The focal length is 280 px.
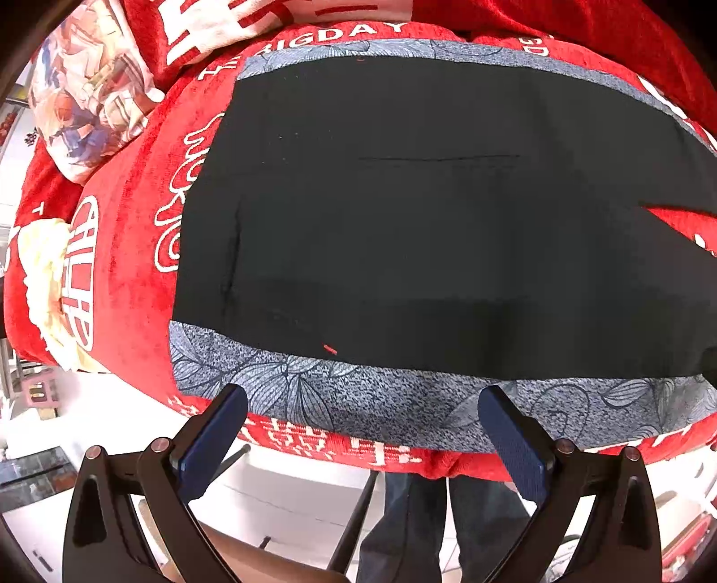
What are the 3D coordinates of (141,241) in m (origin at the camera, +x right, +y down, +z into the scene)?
(-0.231, -0.067, 0.220)

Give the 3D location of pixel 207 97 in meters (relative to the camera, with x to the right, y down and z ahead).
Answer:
(-0.185, -0.252, 0.226)

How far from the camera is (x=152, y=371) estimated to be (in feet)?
0.788

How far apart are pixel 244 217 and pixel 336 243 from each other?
2.91 inches

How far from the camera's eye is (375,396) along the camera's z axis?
16.6 cm

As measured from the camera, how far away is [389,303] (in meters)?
0.162

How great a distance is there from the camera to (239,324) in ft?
0.586

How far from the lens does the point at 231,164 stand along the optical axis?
0.626 feet

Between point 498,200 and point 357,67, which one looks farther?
point 357,67

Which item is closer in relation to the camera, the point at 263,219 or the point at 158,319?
the point at 263,219

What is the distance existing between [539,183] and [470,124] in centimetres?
6.5

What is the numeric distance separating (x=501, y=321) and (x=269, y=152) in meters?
0.204

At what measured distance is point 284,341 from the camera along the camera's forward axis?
17.4 cm

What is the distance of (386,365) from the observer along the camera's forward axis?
0.164 meters

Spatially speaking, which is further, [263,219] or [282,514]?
[282,514]

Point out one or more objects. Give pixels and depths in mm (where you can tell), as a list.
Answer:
- printed pillow [90,85]
- white floor [287,498]: 746 mm

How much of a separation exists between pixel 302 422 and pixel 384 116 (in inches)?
8.91

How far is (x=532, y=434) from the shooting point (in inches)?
2.74
